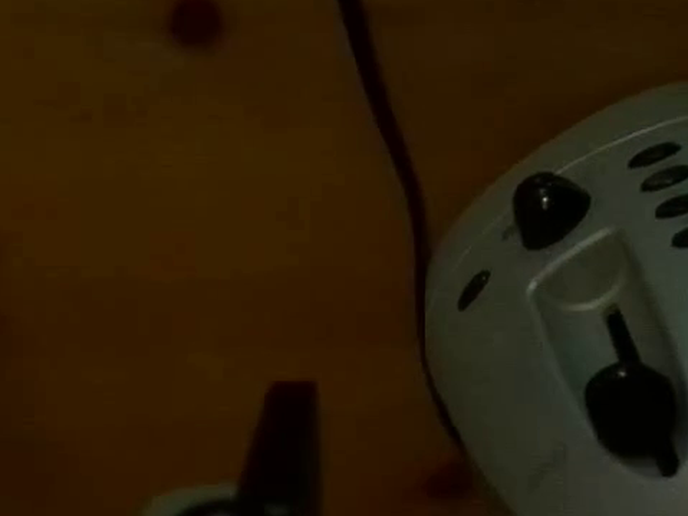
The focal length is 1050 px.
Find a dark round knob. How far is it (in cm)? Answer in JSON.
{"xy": [552, 203], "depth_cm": 30.6}
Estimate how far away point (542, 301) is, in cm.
29.5
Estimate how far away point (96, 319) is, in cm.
41.8
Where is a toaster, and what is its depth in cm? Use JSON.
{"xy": [685, 308], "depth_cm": 26.0}
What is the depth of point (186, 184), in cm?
39.0
